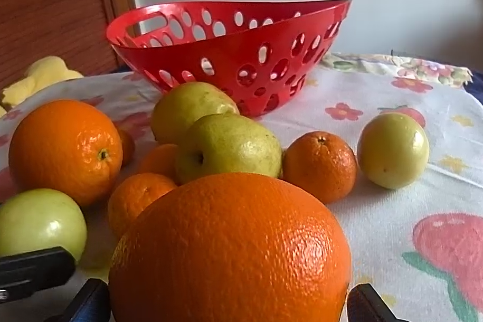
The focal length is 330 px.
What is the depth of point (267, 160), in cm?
17.0
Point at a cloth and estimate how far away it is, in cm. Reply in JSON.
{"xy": [467, 252], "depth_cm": 14.8}
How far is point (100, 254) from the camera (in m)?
0.182
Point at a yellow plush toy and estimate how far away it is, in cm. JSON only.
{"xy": [48, 71], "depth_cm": 68.0}
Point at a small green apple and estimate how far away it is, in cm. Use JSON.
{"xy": [224, 142], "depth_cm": 16.3}
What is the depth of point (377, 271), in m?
0.152
